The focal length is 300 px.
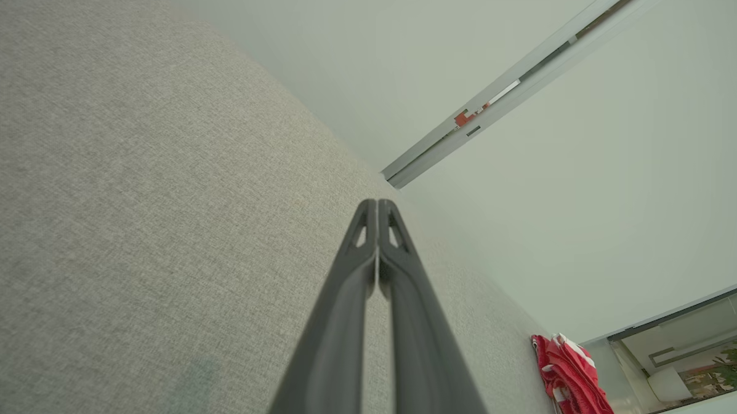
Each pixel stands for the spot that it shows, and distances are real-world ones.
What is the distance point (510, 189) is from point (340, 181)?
593 mm

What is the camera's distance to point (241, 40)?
632mm

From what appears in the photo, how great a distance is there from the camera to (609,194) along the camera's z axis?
0.759 metres

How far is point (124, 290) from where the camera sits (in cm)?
14.9

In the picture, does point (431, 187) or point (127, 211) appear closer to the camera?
point (127, 211)

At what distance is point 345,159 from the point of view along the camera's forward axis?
399 mm

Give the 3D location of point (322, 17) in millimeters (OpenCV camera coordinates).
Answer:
(-95, -393, 596)

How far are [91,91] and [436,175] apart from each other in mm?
698

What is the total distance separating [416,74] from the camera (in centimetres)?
64.3

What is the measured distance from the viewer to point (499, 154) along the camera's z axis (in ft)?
2.402

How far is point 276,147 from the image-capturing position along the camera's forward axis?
29.4cm

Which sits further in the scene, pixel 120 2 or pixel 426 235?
pixel 426 235

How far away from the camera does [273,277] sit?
0.214 metres

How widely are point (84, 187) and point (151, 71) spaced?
0.128 meters

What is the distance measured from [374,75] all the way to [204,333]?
0.617 meters

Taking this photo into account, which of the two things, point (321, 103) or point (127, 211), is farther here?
point (321, 103)

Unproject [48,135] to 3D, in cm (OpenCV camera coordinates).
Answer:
(-17.9, -4.0, 15.7)

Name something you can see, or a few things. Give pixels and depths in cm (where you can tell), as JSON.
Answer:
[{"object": "plant", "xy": [736, 362]}, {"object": "garment", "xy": [571, 374], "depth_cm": 43.8}]
